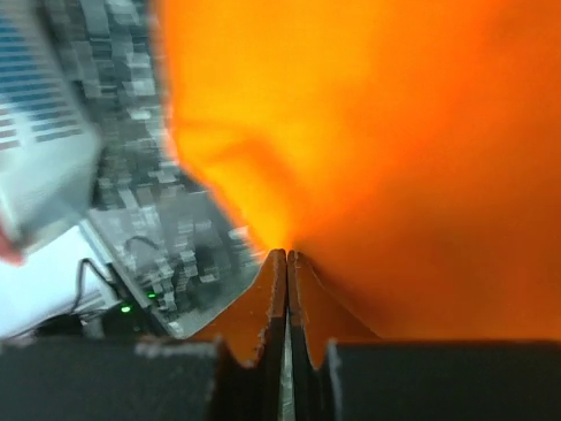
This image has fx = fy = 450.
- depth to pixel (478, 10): 10 cm
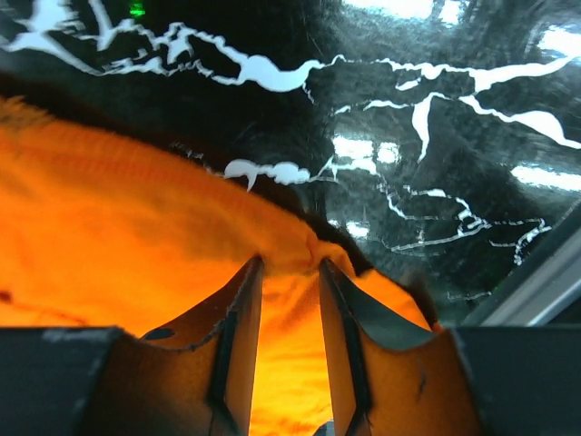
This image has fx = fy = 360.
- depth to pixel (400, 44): 10 cm
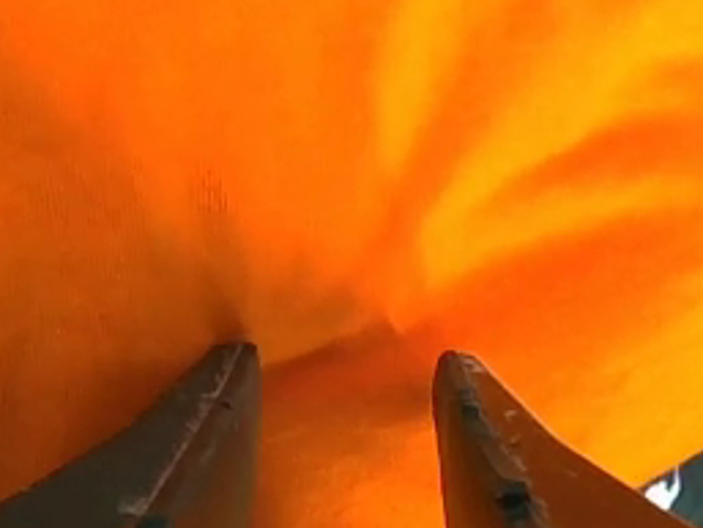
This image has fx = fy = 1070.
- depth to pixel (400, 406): 16 cm
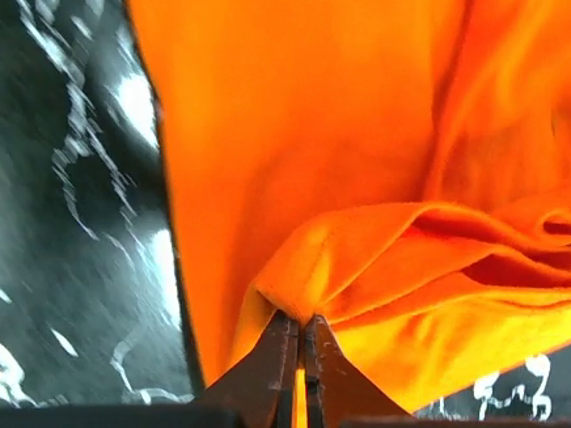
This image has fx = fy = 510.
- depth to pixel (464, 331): 20 cm
